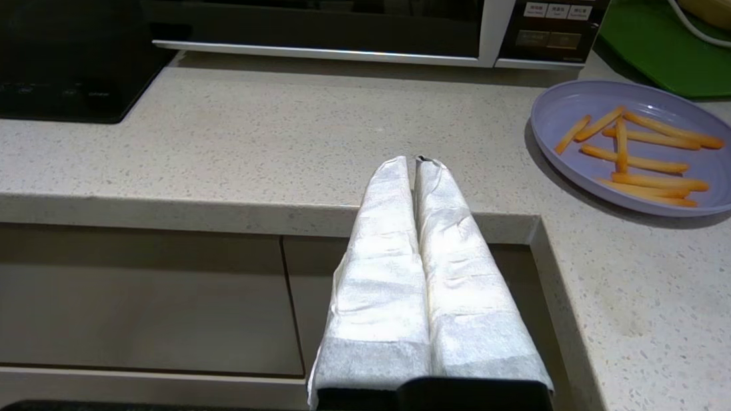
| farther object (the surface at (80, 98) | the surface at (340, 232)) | The surface at (80, 98) |
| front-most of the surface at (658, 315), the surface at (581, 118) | The surface at (658, 315) |
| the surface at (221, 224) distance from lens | 35.9 centimeters |
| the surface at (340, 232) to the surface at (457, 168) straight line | 11.7 centimeters |
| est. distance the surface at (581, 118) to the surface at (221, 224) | 35.2 centimeters |
